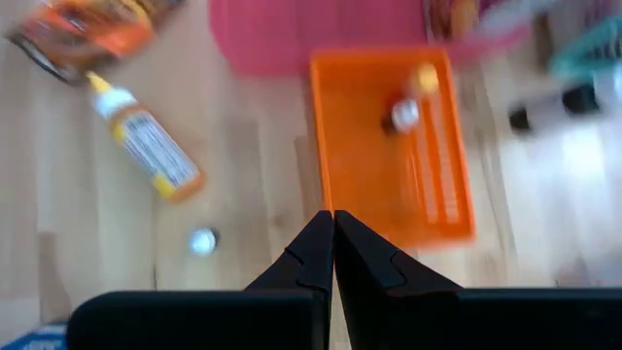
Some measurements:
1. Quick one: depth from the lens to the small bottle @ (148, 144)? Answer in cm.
23.2 centimeters
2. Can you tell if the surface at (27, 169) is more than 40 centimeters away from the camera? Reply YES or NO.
NO
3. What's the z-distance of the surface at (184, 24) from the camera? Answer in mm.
281 millimeters
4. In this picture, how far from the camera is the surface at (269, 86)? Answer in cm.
28.6 centimeters
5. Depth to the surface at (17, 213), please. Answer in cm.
24.4 centimeters
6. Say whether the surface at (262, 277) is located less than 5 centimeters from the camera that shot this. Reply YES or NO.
NO
